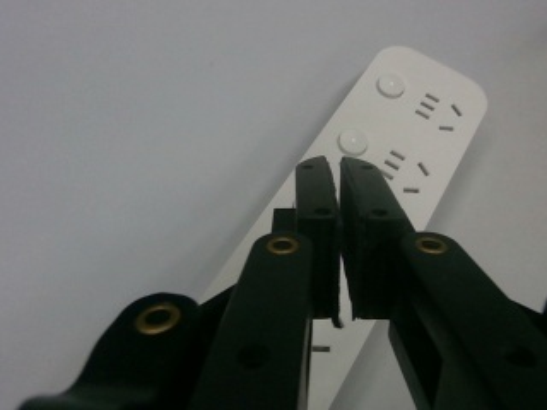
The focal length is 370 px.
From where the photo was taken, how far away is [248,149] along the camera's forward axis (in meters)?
0.22

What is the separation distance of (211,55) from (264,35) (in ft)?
0.13

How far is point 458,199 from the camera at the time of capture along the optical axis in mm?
205

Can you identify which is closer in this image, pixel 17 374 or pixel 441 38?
pixel 17 374

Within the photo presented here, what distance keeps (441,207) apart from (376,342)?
0.08 m

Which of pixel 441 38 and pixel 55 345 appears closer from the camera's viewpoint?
pixel 55 345

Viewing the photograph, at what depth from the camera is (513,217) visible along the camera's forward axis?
200 mm

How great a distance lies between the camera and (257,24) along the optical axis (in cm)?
25.7

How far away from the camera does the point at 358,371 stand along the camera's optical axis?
0.570 ft

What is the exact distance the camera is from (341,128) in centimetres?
18.9

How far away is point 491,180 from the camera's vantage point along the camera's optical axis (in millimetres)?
209

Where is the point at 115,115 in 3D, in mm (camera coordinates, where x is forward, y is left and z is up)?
(231, 94, 54)

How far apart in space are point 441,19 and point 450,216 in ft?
0.50

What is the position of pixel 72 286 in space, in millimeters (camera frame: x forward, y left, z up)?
(194, 99, -40)

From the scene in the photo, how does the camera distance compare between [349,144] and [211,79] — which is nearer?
[349,144]

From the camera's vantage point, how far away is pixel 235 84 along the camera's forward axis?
0.24 metres

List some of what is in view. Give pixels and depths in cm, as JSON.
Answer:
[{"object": "strip", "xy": [424, 94], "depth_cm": 19.6}]

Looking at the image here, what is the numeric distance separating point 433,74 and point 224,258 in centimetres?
15.3
